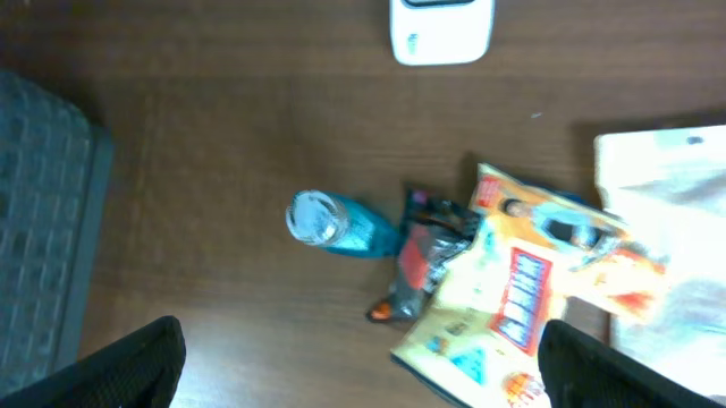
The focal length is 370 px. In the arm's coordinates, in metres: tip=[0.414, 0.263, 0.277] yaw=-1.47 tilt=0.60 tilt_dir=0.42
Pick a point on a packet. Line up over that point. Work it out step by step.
Packet: pixel (439, 224)
Spot straight below the gripper: (418, 277)
Gap right in the image ≈ 0.020 m
Gap up in the image ≈ 0.050 m
Image right, in the arm's axes = (cos(yaw), sin(yaw)) = (cos(-1.47), sin(-1.47)) = (0.101, -0.995)
Image up, in the arm's axes = (-sin(yaw), cos(yaw)) = (0.995, 0.101)
Move = gap right × image right + gap up × image up = 0.020 × (0.101, -0.995) + 0.050 × (0.995, 0.101) = (0.052, -0.015) m
New position = tip + move = (0.414, 0.263) + (0.052, -0.015) = (0.466, 0.248) m
Length of the move = √(0.052² + (-0.015)²) = 0.054 m
Lined up to begin with (within 0.02 m)? 0.054 ≥ 0.02, so no
